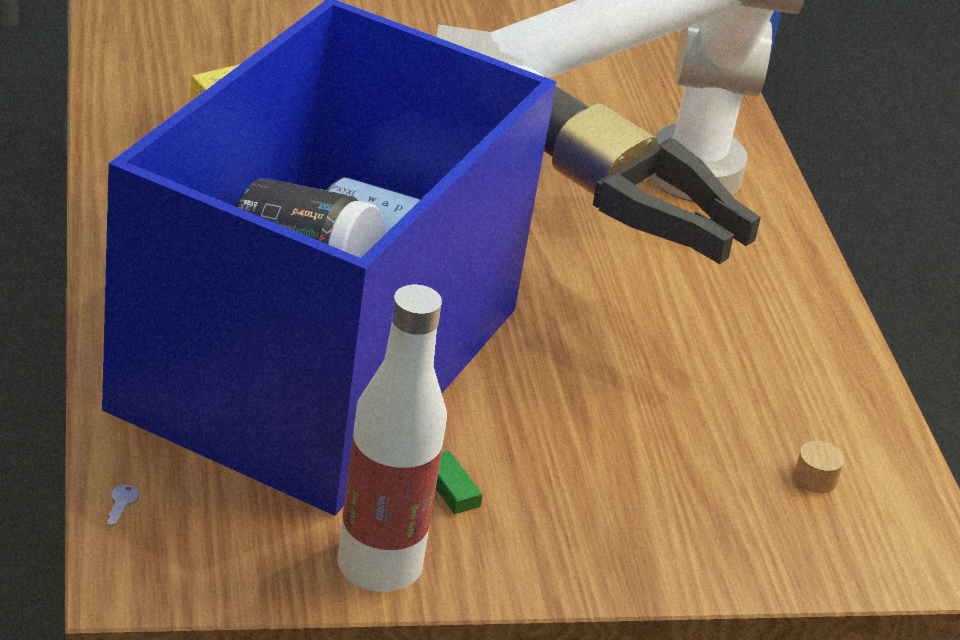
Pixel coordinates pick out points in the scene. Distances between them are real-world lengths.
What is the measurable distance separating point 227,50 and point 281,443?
622 mm

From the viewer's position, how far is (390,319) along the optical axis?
138.4 centimetres

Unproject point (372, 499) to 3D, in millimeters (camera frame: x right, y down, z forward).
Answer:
(-71, 119, 1332)

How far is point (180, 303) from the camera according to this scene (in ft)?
4.579

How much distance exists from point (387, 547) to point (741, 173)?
0.630m

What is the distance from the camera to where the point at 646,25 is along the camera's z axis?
162.6cm

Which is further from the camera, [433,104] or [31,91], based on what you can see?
[31,91]

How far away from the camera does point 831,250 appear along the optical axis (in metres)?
1.793

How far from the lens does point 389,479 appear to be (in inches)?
51.89

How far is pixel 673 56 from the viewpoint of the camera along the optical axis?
2.036 m

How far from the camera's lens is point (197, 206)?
52.82 inches

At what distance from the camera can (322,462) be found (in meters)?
1.412

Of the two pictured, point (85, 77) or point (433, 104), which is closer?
point (433, 104)

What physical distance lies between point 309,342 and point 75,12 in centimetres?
72.1

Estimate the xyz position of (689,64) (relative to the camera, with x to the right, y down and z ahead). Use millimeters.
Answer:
(183, -223, 1749)

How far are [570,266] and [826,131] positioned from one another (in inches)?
61.58

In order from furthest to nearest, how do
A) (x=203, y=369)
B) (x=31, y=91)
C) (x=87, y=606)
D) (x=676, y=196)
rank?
(x=31, y=91)
(x=676, y=196)
(x=203, y=369)
(x=87, y=606)
